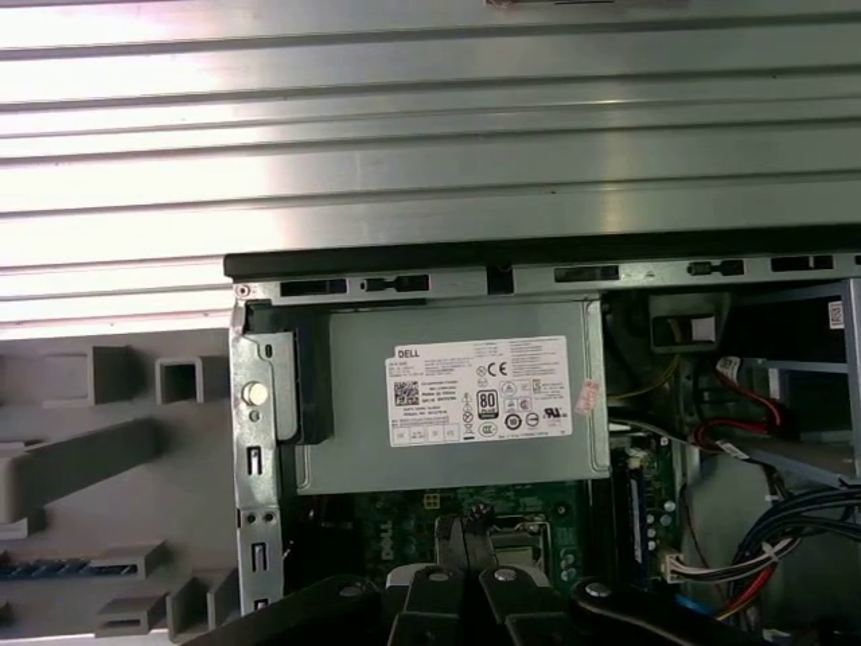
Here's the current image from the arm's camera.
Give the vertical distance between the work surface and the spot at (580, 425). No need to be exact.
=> 15 cm
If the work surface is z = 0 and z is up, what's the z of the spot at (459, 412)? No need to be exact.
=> 15 cm
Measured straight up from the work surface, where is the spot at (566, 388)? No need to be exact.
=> 15 cm
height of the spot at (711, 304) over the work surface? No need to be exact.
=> 15 cm
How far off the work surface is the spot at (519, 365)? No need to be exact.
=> 16 cm
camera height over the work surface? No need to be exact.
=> 38 cm
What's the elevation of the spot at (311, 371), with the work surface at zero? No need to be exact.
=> 16 cm
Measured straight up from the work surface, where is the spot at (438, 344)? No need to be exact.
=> 16 cm
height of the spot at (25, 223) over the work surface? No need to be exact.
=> 0 cm
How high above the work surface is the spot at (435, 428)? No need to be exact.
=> 15 cm
